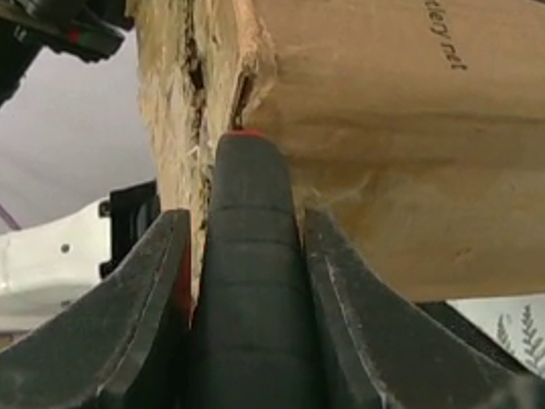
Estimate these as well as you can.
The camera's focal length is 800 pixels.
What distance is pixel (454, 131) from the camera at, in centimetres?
approx. 21.5 centimetres
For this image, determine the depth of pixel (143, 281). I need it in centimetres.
approx. 10.7 centimetres
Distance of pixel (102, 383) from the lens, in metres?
approx. 0.074 metres
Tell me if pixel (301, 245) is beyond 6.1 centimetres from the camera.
yes
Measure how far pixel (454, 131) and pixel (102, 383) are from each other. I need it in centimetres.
approx. 16.0 centimetres
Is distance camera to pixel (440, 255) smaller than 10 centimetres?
no
